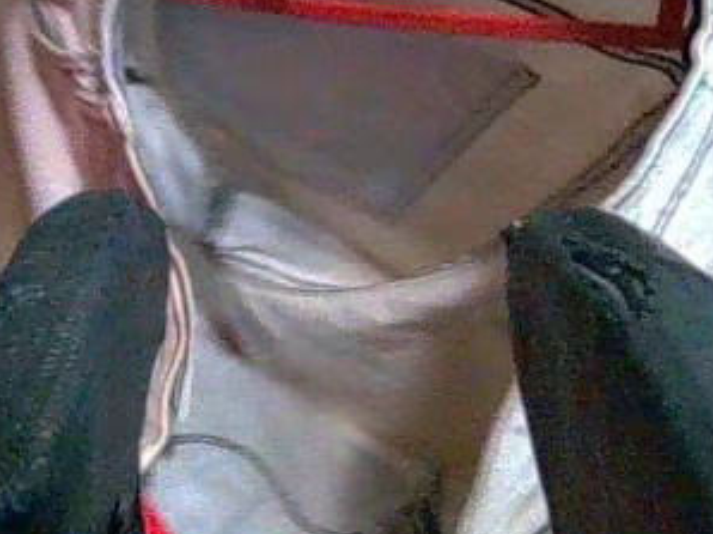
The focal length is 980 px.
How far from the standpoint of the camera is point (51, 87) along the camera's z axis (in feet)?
1.08

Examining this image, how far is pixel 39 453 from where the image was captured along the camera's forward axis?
0.06m

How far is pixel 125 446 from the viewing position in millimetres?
80

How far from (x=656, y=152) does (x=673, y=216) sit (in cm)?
2.1

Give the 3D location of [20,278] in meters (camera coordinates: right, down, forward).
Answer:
(-0.027, 0.001, 0.076)

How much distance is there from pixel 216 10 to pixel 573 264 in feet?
1.14

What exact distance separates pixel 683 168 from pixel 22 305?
0.25 metres

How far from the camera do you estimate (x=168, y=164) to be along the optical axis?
0.43 meters

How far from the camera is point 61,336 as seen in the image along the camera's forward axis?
0.230 feet

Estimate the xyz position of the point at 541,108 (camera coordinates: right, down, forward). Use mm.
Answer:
(71, -62, 385)

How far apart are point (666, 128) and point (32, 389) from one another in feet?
0.82

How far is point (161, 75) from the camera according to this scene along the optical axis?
429mm

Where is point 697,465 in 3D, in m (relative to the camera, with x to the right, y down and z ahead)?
(0.021, 0.012, 0.066)

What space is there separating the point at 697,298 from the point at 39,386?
1.96 inches

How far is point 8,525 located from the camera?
0.194 feet

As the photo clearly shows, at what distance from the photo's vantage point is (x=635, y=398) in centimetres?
7.4

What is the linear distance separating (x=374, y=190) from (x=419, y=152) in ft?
0.10

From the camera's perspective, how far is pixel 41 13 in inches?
12.49
